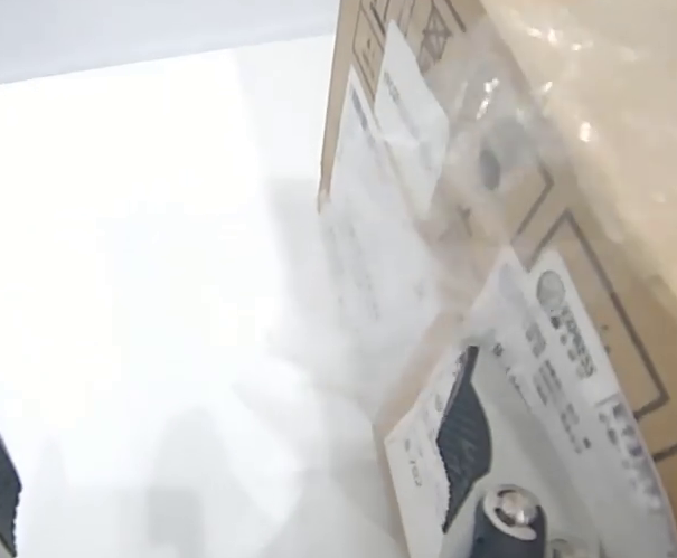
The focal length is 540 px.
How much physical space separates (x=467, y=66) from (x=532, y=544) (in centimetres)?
9.3

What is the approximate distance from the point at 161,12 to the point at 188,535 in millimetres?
1617

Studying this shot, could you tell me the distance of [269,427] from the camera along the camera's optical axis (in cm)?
22.4

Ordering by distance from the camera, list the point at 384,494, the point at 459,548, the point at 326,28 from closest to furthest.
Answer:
the point at 459,548
the point at 384,494
the point at 326,28

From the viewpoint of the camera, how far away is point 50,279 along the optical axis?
0.819 ft

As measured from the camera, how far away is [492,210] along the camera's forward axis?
0.387 ft

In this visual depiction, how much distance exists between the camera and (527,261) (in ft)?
0.35

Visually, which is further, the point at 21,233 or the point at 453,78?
the point at 21,233

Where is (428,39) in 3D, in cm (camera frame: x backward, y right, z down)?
(-13.9, 2.0, -5.7)

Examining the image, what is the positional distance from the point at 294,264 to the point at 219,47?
1.33 m

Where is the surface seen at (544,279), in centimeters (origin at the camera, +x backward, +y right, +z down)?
(-10.3, 3.5, 0.0)

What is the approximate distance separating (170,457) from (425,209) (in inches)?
5.63

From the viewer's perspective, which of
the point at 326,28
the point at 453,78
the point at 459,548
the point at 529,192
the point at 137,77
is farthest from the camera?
the point at 326,28

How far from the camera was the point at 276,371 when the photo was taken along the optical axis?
0.784ft

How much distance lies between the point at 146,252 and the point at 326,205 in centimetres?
9.4

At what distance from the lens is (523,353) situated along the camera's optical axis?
112mm

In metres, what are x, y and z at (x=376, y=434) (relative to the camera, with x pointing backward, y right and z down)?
(-0.224, 0.016, 0.064)

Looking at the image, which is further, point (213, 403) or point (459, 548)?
point (213, 403)

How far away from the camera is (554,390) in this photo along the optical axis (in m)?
0.10

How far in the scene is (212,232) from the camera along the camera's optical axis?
27.7 cm

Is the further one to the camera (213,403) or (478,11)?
(213,403)

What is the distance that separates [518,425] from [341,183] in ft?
0.47

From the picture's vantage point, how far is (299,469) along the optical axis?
21.6 cm
